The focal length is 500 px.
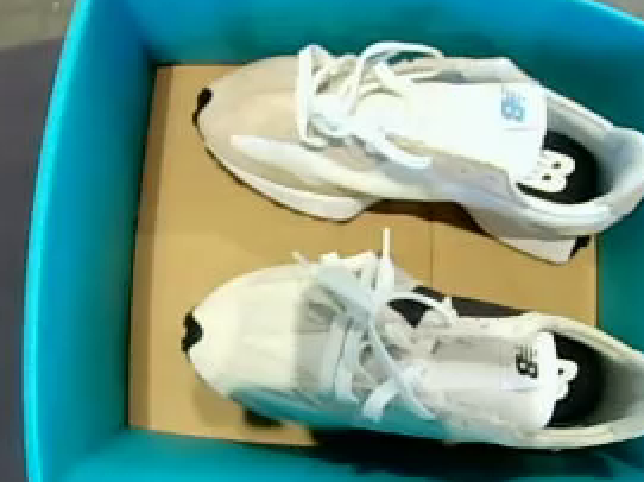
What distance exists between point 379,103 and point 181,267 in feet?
0.563

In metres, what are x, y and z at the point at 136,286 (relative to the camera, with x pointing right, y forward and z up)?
(-0.129, 0.331, -0.029)

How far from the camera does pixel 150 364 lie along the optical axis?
322 millimetres

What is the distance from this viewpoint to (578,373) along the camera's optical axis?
0.276 meters

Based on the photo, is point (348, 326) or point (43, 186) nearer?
point (43, 186)

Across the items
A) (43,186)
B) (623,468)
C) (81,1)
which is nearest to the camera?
(43,186)

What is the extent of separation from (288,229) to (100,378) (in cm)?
15.9

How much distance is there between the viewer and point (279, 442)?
317 mm

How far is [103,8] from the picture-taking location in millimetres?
244

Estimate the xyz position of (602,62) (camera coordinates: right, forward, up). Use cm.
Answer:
(19.8, 30.2, 13.6)

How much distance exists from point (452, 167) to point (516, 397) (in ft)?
0.396

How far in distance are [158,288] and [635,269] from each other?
1.121 feet

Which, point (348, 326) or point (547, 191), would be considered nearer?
point (348, 326)

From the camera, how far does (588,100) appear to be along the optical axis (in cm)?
35.5

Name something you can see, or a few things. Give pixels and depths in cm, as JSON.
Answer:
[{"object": "shoebox", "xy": [84, 229], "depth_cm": 24.5}]

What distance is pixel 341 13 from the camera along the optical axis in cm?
29.7

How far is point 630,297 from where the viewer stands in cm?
31.5

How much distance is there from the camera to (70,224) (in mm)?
226
